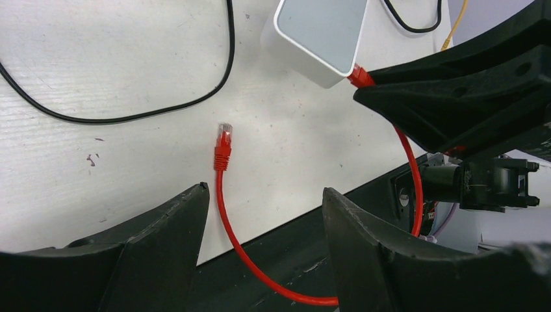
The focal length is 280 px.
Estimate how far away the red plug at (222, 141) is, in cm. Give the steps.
True size ≈ 4.5 cm
Endpoints: (221, 170), (224, 122)
Size in the image = sqrt((224 - 221)^2 + (170 - 122)^2) = 48 px
Distance = focal length * true size / size in the image = 280 * 4.5 / 48 = 26.2 cm
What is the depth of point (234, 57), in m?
0.28
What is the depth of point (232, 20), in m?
0.28
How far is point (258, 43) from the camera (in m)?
0.29
